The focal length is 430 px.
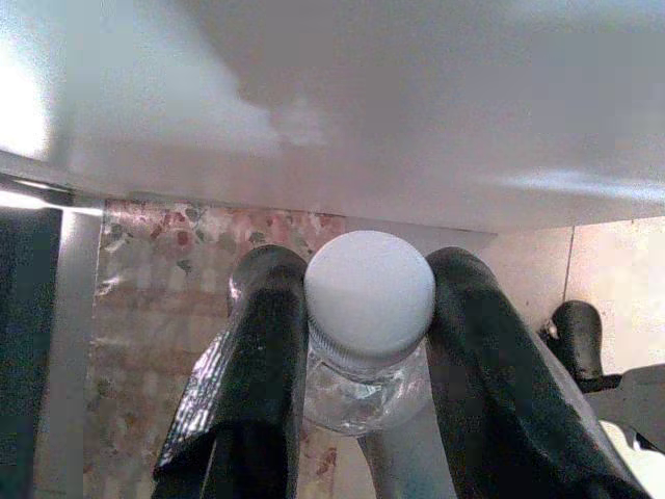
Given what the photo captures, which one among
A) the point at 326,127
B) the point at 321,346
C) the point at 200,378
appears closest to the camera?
the point at 200,378

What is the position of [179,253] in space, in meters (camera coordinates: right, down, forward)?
(-0.244, 0.008, 0.662)

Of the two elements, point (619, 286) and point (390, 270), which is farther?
point (619, 286)

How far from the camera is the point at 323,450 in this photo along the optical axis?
65.7 centimetres

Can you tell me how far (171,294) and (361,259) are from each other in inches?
25.01

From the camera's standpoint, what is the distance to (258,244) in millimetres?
652

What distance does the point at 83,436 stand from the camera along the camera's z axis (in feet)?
2.216

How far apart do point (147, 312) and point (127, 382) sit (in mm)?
117

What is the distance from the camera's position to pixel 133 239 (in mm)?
665

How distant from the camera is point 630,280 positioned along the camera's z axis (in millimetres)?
631

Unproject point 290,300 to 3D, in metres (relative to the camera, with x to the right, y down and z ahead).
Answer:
(-0.008, 0.009, 0.074)

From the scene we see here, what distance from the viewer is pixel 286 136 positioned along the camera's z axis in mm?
191

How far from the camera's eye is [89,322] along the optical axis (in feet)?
2.206

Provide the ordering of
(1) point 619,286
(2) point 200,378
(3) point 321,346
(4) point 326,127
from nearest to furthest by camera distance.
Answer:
(2) point 200,378 → (3) point 321,346 → (4) point 326,127 → (1) point 619,286

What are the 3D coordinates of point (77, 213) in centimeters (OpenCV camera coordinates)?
(-40.9, -5.5, 66.9)

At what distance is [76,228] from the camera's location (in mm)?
670

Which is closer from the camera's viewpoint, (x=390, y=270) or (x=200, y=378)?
(x=200, y=378)

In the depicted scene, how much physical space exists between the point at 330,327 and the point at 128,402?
71.4 cm

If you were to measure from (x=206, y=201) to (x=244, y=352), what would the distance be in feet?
2.053

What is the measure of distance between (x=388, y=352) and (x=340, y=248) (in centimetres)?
2.5

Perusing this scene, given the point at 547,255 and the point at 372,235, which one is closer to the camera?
the point at 372,235

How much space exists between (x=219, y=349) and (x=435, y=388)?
0.044m

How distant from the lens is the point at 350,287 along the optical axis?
0.280 feet
